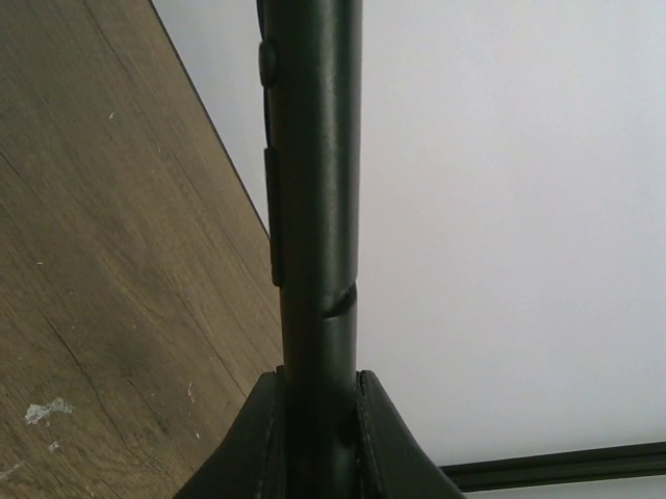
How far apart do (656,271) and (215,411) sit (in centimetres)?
48.5

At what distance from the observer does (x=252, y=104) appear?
1.419 ft

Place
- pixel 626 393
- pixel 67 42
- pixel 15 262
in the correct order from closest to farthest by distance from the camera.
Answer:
pixel 15 262, pixel 67 42, pixel 626 393

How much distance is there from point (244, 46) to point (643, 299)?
0.529 m

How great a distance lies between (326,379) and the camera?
7.1cm

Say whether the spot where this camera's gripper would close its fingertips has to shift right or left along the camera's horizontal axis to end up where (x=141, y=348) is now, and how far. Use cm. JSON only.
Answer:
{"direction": "left", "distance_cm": 11.8}

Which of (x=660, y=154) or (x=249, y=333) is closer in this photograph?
(x=249, y=333)

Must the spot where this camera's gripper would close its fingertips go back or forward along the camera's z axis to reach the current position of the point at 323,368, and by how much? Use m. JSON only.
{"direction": "back", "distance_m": 0.025}

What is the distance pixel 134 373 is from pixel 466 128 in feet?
1.197

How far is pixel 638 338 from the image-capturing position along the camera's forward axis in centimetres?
49.6

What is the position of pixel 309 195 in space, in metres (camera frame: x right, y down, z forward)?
(-0.003, -0.008, 0.061)

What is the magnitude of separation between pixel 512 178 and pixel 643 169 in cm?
12.5

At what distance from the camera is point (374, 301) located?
52.8 centimetres

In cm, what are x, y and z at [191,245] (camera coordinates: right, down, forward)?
(-11.1, -0.3, 32.3)

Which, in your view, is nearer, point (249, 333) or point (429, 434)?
point (249, 333)

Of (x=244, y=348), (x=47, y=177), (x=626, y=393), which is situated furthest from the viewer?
(x=626, y=393)

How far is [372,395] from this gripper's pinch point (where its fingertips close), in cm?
2.1

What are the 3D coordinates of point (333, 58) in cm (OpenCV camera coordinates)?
(0.0, -2.6, 5.6)

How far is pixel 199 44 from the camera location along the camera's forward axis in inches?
16.21

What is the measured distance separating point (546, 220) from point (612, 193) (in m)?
0.067

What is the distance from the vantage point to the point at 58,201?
0.728ft

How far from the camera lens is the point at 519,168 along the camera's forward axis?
42.1cm

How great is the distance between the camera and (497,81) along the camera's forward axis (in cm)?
38.7

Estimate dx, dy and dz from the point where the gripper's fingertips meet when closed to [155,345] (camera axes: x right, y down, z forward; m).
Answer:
(-0.114, 0.027, 0.162)

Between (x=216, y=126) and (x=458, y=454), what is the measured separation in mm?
602

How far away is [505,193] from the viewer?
1.431 ft

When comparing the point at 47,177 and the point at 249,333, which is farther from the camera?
the point at 249,333
